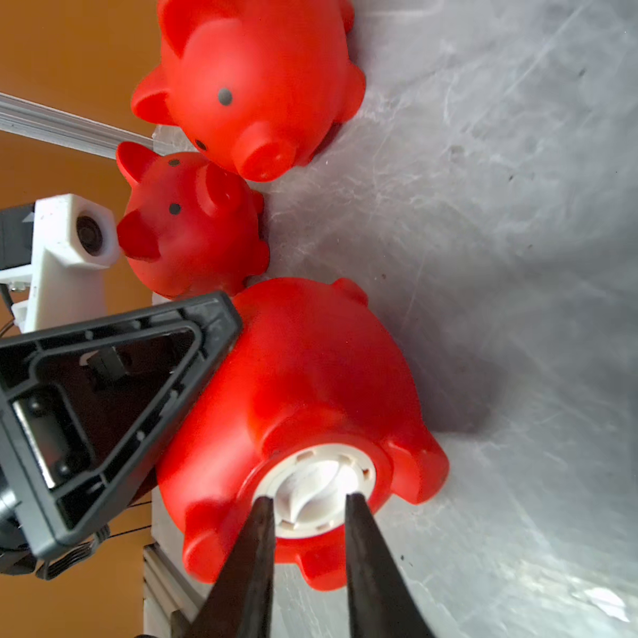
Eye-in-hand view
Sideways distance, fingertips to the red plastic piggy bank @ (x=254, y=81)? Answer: 2.7 cm to the left
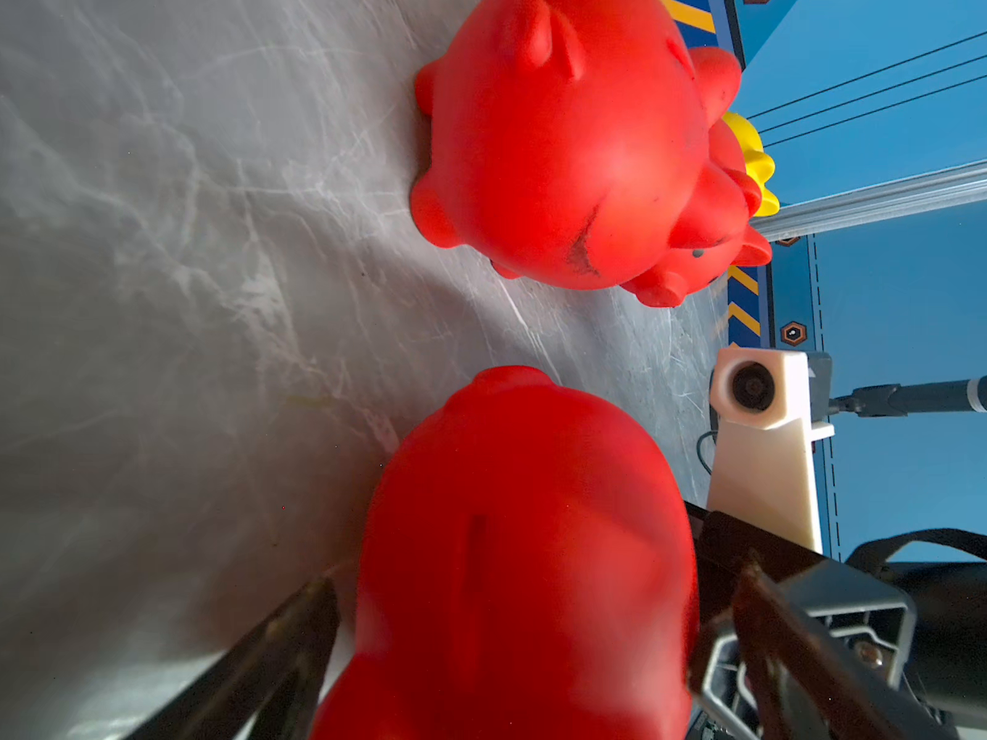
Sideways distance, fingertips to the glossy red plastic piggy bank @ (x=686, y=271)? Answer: 8.9 cm to the right
